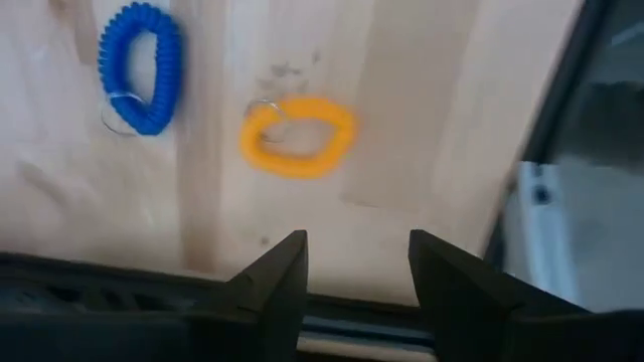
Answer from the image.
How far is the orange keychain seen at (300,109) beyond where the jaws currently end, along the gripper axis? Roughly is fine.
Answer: 7 centimeters or so.
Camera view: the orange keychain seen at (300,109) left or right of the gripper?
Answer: Should be left.
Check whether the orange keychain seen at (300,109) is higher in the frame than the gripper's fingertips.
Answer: Yes.
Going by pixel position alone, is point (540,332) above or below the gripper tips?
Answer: Point (540,332) appears below the gripper tips in the 2D image.
